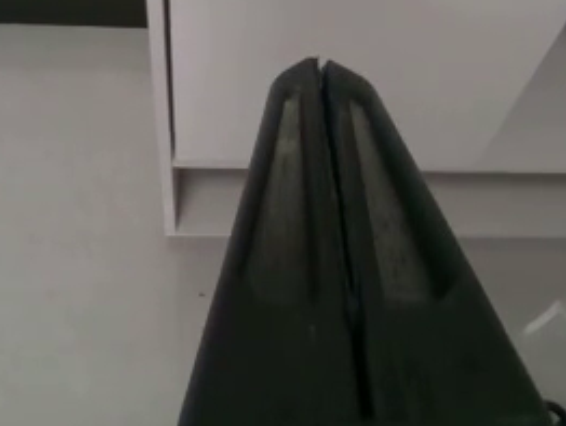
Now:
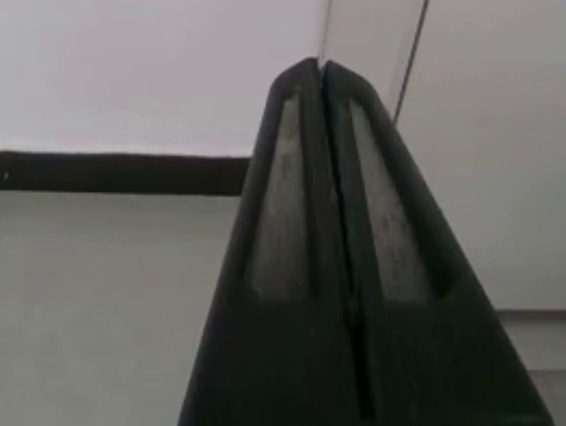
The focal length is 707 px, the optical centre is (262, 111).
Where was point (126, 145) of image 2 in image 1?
out of view
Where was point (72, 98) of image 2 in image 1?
out of view
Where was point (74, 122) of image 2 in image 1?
out of view
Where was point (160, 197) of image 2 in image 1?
out of view
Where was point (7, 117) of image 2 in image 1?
out of view
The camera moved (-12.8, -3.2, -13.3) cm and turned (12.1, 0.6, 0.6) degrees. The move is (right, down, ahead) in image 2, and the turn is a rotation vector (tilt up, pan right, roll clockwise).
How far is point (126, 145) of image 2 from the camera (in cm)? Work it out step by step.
Same point in image 1: out of view, so can't triangulate
Estimated depth ≈ 69.7 cm
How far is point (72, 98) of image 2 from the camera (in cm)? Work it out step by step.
Same point in image 1: out of view, so can't triangulate
Estimated depth ≈ 65.8 cm
